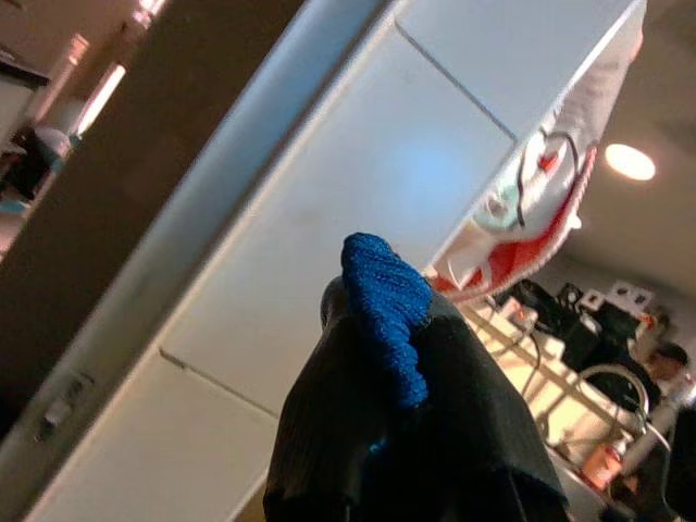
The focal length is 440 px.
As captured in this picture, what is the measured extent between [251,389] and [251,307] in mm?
75

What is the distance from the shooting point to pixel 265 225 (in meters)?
0.315

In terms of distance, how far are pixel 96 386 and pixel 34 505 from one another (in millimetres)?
106

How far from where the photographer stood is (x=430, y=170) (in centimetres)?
33.8

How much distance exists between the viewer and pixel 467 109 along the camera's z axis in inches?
13.08

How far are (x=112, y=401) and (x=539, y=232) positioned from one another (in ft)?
1.286

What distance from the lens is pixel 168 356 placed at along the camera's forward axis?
0.333 meters

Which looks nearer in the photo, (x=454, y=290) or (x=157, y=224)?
(x=157, y=224)

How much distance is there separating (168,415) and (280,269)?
0.496 feet

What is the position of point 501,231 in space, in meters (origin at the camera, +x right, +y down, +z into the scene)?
(0.139, -0.029, 0.412)

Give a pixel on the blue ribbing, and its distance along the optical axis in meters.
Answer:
[386,303], 0.067 meters

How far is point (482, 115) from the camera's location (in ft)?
1.105

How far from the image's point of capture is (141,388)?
33.6 cm

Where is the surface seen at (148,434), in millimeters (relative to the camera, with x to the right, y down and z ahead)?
(-164, 138, 349)

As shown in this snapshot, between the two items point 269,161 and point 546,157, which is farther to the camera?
point 546,157

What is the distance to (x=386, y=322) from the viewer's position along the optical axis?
0.210 feet

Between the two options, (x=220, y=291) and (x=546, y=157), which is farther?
(x=546, y=157)

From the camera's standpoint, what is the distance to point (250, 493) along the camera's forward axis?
0.395 m
